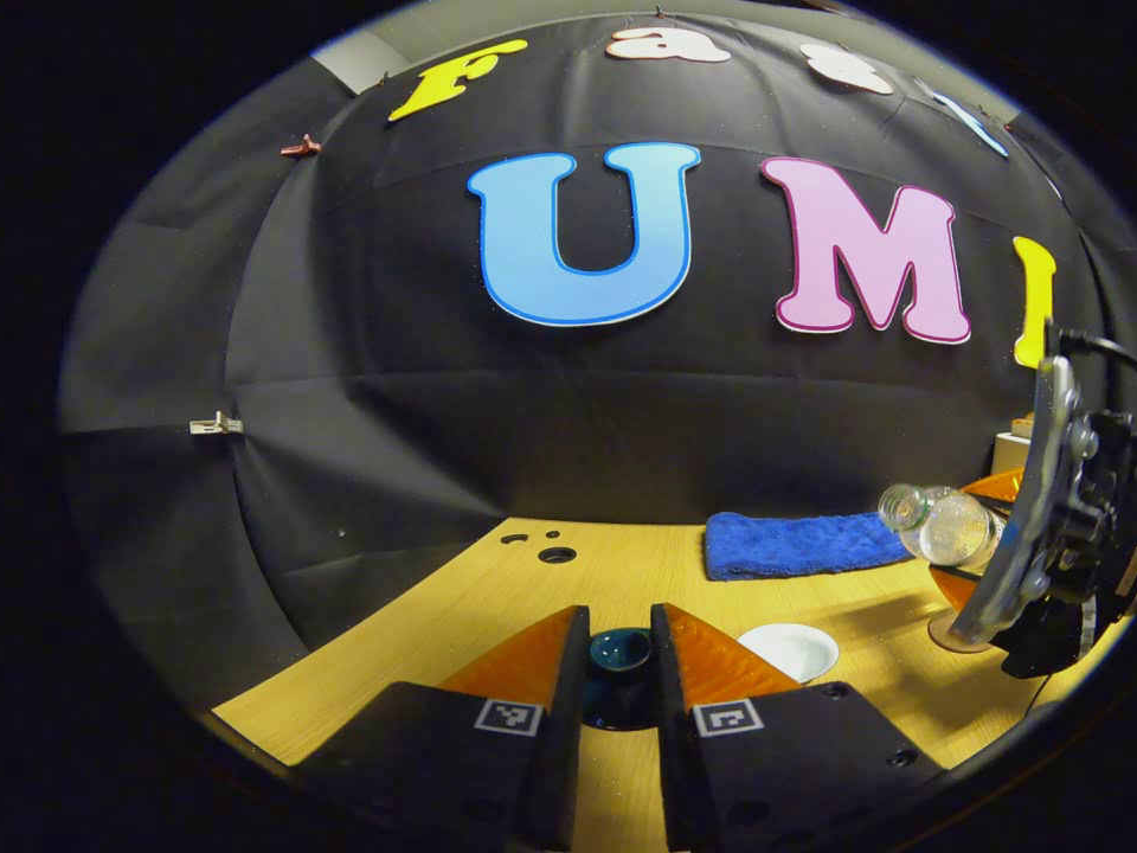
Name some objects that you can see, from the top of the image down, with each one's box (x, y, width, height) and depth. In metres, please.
- blue letter U: [467, 142, 233, 184], 0.449 m
- blue towel: [705, 512, 206, 69], 0.456 m
- white bowl: [738, 623, 102, 61], 0.218 m

